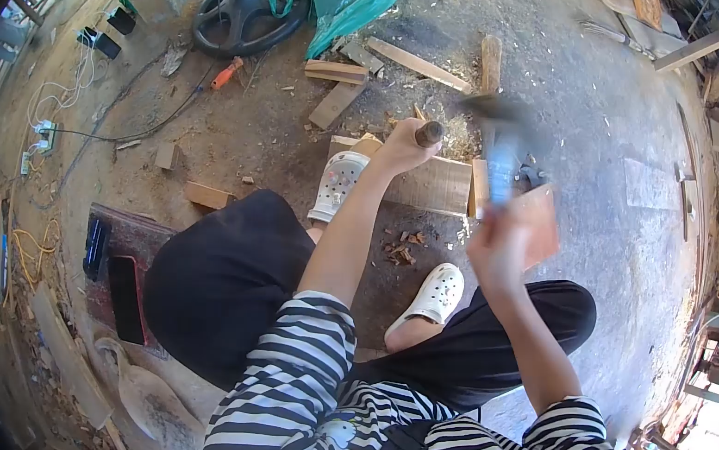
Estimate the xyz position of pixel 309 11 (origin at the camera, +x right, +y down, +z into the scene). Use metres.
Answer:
(-0.162, -0.612, 0.648)

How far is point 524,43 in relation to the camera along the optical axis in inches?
28.27

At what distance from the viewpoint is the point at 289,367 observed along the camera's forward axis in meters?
0.221

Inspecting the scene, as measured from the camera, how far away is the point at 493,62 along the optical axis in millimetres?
652

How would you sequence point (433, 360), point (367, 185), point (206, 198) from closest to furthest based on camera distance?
point (367, 185), point (433, 360), point (206, 198)

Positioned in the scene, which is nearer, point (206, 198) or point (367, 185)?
point (367, 185)

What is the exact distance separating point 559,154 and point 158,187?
3.945ft

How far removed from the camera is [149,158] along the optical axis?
632mm

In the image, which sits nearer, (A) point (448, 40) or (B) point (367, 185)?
(B) point (367, 185)

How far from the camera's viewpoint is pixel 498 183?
705mm

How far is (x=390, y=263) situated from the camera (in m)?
0.675

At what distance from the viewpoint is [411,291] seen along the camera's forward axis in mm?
682

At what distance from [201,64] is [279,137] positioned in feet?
1.171

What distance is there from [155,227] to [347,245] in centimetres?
32.3

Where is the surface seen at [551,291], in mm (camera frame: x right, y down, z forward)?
(304, 109, 370)

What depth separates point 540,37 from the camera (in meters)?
0.724

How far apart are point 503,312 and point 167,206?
2.572ft

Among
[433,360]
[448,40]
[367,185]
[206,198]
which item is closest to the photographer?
[367,185]

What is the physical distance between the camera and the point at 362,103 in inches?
26.45

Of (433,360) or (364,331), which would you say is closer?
(433,360)

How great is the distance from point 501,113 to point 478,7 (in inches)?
16.62

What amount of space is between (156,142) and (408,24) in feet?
2.652

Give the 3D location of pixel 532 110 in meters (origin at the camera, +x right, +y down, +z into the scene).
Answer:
(0.530, -0.358, 0.715)
